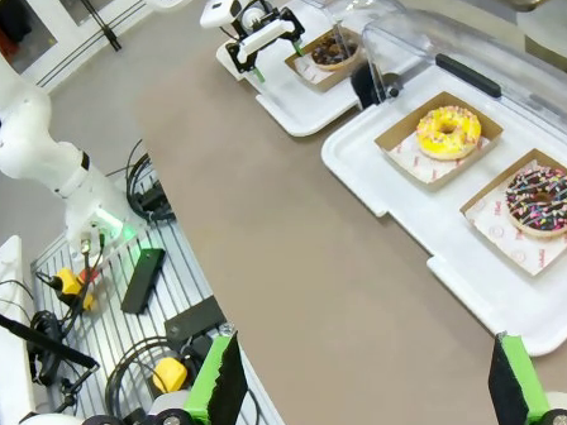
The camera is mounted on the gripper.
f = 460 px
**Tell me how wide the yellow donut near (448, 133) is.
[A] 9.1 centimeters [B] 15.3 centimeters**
[A] 9.1 centimeters

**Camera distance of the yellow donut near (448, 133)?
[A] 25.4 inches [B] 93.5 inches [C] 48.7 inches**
[A] 25.4 inches

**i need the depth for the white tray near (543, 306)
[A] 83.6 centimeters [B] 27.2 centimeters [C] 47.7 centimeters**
[C] 47.7 centimeters

